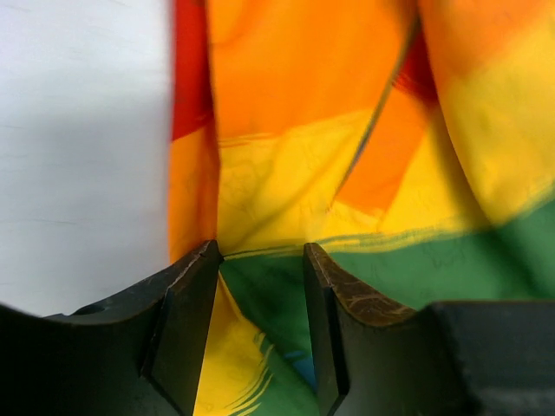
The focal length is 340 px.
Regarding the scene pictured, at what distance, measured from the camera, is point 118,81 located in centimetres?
12.7

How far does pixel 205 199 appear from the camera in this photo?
14.4 centimetres

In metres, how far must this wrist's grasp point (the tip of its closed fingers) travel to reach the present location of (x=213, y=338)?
0.044

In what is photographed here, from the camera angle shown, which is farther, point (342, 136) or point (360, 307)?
point (342, 136)

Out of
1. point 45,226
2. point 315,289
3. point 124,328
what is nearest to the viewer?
point 124,328

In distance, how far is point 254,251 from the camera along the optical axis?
15.0 cm

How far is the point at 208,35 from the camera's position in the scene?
130mm

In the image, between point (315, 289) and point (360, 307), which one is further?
point (315, 289)

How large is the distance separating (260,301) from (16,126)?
116 mm

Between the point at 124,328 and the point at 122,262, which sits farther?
the point at 122,262

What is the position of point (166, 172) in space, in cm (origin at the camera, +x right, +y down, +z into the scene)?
(-4.2, -1.6, 13.8)

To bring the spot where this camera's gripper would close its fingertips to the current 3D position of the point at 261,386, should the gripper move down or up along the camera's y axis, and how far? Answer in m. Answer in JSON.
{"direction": "down", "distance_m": 0.063}

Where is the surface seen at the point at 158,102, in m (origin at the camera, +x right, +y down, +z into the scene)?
(-0.044, -0.042, 0.132)

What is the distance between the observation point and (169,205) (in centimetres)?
14.1

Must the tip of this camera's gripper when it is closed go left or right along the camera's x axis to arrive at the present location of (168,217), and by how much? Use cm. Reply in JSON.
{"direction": "left", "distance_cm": 3.7}

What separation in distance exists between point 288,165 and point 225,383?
0.100m

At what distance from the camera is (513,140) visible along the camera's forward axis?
13.9 centimetres

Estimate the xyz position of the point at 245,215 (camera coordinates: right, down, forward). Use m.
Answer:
(-0.011, 0.002, 0.143)

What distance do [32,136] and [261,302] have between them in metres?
0.112

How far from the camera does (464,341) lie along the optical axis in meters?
0.033

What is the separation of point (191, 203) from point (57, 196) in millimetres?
51

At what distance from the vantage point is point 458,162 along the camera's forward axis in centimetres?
15.9

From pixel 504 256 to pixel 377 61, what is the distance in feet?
0.366

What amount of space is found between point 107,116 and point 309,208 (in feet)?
0.290

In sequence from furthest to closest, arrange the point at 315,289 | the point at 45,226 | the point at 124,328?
1. the point at 45,226
2. the point at 315,289
3. the point at 124,328

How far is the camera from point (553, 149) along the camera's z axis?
0.446 ft

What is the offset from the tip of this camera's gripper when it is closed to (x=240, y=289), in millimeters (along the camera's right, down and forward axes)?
(-8, 18, 1)
